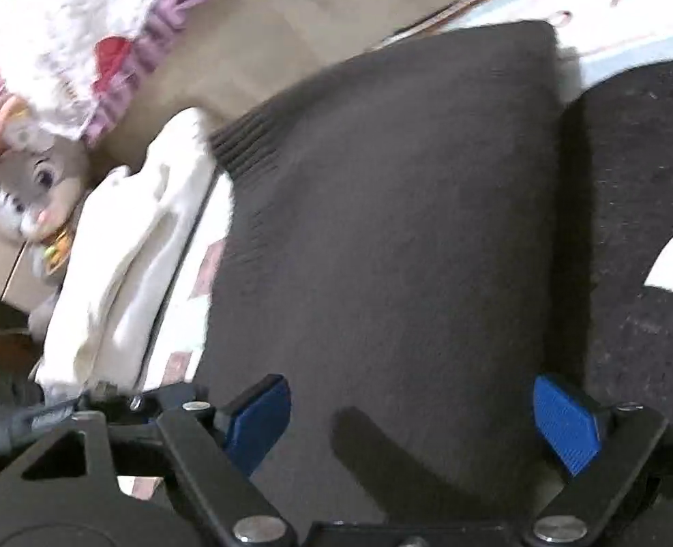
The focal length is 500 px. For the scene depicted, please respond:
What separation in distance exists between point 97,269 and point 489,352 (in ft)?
1.834

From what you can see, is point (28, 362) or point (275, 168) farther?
point (28, 362)

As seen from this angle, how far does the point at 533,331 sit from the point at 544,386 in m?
0.057

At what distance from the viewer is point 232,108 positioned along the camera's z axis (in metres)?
0.677

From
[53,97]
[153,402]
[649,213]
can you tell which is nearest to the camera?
[649,213]

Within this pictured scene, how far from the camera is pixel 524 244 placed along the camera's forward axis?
0.596 ft

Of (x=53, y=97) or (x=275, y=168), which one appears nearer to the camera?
(x=275, y=168)

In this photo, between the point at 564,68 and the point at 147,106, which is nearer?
the point at 564,68

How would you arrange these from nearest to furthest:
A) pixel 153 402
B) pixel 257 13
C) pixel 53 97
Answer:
pixel 153 402 < pixel 257 13 < pixel 53 97

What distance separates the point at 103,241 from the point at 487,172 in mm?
589

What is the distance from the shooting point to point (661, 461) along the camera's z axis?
0.075 metres

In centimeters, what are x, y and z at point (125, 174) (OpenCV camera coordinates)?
(-34.8, -15.8, 76.4)

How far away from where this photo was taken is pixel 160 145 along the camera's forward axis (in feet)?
2.267

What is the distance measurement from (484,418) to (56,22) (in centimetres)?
73.8

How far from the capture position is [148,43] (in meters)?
0.564

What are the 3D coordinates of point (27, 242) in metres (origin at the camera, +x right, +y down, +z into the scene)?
(-0.578, -0.054, 0.810)

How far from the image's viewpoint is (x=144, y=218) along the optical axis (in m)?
0.610

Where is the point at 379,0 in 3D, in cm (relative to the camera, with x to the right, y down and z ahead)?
(3.6, -27.0, 44.6)

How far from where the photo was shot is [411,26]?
1.500 ft

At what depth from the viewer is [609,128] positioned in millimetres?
215

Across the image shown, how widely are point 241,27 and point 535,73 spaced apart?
42.3 centimetres

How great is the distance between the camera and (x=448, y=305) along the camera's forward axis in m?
0.178

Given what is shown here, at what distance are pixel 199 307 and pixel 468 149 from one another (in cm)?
38.7
